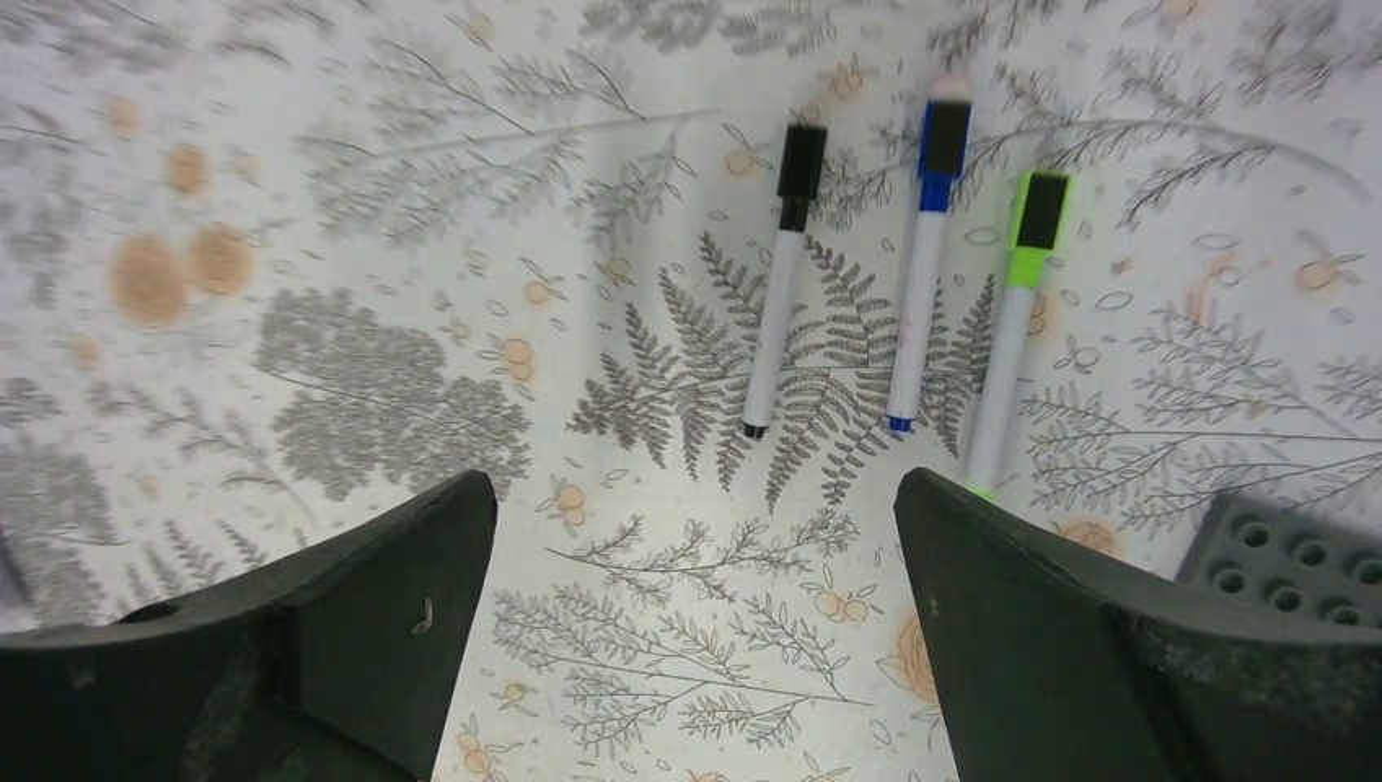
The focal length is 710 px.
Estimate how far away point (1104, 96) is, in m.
0.210
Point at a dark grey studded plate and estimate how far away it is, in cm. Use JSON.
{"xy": [1273, 561], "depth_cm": 21.3}
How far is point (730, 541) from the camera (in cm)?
26.3
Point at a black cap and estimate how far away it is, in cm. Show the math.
Position in the image: (804, 150)
Edge pixels: (796, 198), (807, 125)
Apparent size = sqrt((807 - 796)^2 + (198 - 125)^2) = 74 px
True size: about 2.2 cm
Depth = focal length * true size / apparent size = 710 * 2.2 / 74 = 21.1 cm
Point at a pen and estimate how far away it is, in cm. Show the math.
Position in the image: (947, 101)
Edge pixels: (905, 430), (952, 75)
Apparent size = sqrt((952 - 905)^2 + (430 - 75)^2) = 358 px
True size: about 11.3 cm
Depth = focal length * true size / apparent size = 710 * 11.3 / 358 = 22.4 cm
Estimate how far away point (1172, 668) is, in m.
0.062
